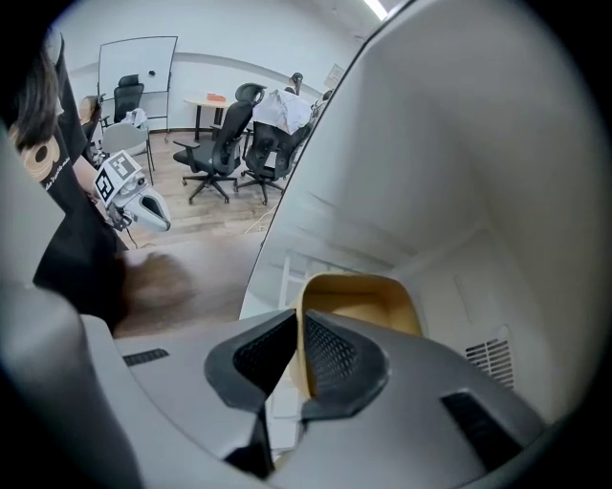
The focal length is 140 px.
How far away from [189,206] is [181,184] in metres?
0.404

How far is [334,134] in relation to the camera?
8.3cm

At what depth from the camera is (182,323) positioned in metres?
0.258

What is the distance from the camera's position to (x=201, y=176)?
137.4 centimetres

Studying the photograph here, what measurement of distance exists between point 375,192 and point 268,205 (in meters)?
1.741

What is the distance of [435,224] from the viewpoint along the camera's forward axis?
0.406ft

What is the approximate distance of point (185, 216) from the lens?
3.851 feet

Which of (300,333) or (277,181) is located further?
(277,181)

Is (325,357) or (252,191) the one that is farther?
(252,191)

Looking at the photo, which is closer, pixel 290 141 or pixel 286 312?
pixel 286 312

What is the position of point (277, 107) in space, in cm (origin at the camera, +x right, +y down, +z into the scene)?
(-19.4, -101.6, 87.1)

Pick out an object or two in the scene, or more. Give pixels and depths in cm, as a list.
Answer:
- yellow container (361, 298): 15.2 cm

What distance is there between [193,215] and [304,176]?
61.32 inches

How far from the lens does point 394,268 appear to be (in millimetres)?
198

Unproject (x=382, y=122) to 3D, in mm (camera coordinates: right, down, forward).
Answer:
(50, -74, 69)

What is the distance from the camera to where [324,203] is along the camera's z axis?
12.5 centimetres

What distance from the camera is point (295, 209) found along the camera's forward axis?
5.32 inches

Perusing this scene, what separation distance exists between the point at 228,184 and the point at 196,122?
5.236ft
